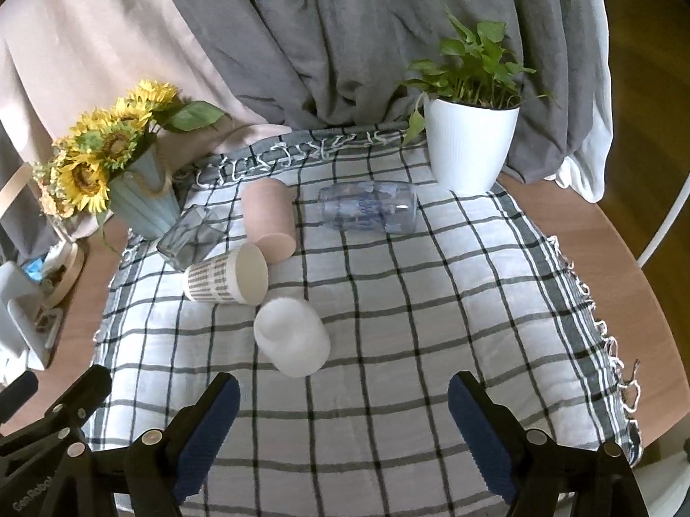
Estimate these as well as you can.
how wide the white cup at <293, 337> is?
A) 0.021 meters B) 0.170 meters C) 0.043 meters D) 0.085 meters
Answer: D
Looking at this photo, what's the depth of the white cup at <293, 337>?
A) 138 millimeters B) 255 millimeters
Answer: B
